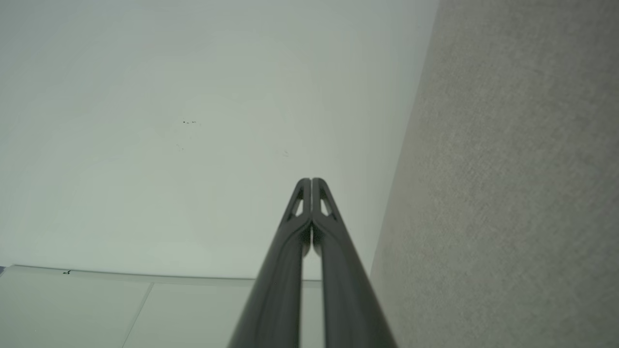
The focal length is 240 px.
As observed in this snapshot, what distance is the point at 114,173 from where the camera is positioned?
1.851 feet

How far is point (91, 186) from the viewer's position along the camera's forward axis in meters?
0.589

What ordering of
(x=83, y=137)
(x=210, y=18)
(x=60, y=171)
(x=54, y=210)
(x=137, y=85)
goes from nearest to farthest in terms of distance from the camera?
(x=210, y=18) → (x=137, y=85) → (x=83, y=137) → (x=60, y=171) → (x=54, y=210)

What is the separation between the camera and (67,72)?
452 mm

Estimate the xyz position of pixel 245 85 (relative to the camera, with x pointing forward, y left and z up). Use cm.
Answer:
(45.7, 12.1, 16.7)

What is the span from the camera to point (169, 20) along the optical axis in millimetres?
408

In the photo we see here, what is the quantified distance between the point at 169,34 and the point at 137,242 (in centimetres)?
57.9

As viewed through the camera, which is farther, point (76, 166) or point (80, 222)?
point (80, 222)

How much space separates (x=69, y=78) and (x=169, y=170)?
0.868 feet

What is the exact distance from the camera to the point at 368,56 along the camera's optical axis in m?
0.445

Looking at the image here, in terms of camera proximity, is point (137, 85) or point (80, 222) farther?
point (80, 222)

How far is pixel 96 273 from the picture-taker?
29.08 inches

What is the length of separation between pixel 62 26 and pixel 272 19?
0.396 m

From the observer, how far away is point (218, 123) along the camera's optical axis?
496 mm

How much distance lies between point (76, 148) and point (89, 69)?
20.5 centimetres

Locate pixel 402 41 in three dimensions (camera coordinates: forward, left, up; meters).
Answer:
(0.419, -0.167, 0.234)

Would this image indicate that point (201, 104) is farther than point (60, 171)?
No

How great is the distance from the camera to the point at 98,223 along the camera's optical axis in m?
0.641

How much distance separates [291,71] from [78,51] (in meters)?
0.414

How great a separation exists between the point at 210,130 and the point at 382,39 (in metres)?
0.383

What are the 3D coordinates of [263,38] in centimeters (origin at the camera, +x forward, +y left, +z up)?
(42.3, 8.1, 24.0)

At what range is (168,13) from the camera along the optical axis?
0.403 meters

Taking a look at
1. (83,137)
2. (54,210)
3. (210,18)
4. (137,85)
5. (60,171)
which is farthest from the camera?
(54,210)
